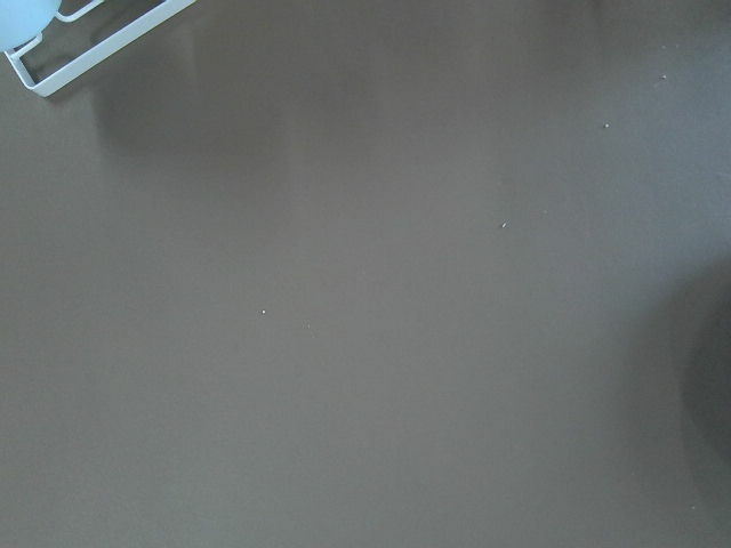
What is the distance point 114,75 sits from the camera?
13.61 inches

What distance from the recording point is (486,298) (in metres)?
0.339

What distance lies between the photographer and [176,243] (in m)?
0.343

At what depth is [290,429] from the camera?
1.115ft

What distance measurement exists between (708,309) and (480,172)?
6.66 inches

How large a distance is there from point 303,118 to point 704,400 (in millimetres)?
313

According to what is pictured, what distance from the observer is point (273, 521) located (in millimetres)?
339

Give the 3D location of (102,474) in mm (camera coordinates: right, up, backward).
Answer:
(-170, -127, -342)

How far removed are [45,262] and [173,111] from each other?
128mm

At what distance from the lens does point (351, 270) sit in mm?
341

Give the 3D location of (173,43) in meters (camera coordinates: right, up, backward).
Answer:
(-0.126, 0.152, -0.345)

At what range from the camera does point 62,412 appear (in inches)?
13.49

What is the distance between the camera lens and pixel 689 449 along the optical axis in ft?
1.101

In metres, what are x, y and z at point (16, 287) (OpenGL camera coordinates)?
(-0.227, -0.006, -0.345)

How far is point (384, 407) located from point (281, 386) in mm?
67

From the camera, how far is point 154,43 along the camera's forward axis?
0.345 meters

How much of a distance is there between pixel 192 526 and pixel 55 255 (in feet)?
0.645

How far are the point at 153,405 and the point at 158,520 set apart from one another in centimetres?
7.3
